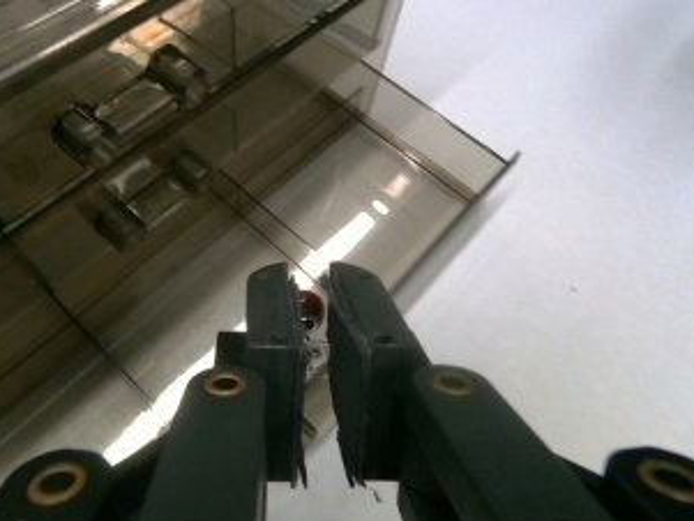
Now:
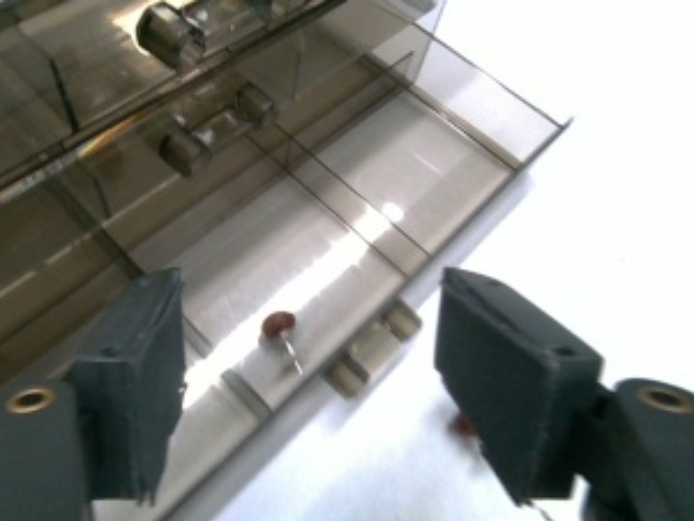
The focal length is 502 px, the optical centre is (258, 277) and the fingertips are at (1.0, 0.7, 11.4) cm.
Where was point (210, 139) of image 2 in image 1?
[141, 213]
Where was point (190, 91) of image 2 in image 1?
[120, 168]
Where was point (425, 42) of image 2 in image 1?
[373, 79]
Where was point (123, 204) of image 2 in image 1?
[66, 274]
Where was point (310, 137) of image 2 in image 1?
[260, 180]
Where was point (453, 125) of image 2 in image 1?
[407, 157]
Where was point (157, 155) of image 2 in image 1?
[93, 230]
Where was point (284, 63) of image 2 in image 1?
[221, 124]
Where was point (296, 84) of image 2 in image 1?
[236, 139]
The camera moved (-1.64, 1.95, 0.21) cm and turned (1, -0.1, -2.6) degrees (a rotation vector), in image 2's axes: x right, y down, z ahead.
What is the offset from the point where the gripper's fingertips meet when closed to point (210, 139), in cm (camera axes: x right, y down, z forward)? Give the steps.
Match in image 1: (141, 213)
Lens distortion: small
With the camera's turn undone = (141, 213) rotated by (-1, 0.1, 2.6) degrees = (145, 217)
Shift in y = 217 − 139 = 78 px
Pixels from centre = 217 − 277 = -60 px
Depth = (focal length × move down − pixels from centre × move ahead) ÷ shift = (502 × 1.95 − (-60) × 0.21) ÷ 78 = (978.9 − (-12.6)) ÷ 78 = 991.5 ÷ 78 = 12.7 cm
Right of the camera = (x − centre x) × depth ÷ focal length = (210 − 258) × 12.7 ÷ 502 = -1.2 cm
Down from the camera = (y − centre y) × depth ÷ focal length = (139 − 277) × 12.7 ÷ 502 = -3.5 cm
Offset = (right, down, depth) − fingertips = (-1.2, -3.5, 12.7) − (1.0, 0.7, 11.4) = (-2.2, -4.2, 1.3) cm
Between the fingers? no
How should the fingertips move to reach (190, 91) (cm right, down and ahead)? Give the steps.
Match in image 1: (120, 168)
Lens distortion: small
With the camera's turn undone = (120, 168) rotated by (-1, 0.1, 2.6) degrees = (126, 171)
Shift in y = 171 − 91 = 80 px
Pixels from centre = 171 − 277 = -106 px
Depth = (focal length × move down − pixels from centre × move ahead) ÷ shift = (502 × 1.95 − (-106) × 0.21) ÷ 80 = (978.9 − (-22.26)) ÷ 80 = 1001.16 ÷ 80 = 12.5 cm
Right of the camera = (x − centre x) × depth ÷ focal length = (190 − 258) × 12.5 ÷ 502 = -1.7 cm
Down from the camera = (y − centre y) × depth ÷ focal length = (91 − 277) × 12.5 ÷ 502 = -4.6 cm
Offset = (right, down, depth) − fingertips = (-1.7, -4.6, 12.5) − (1.0, 0.7, 11.4) = (-2.7, -5.3, 1.1) cm
Between the fingers? no
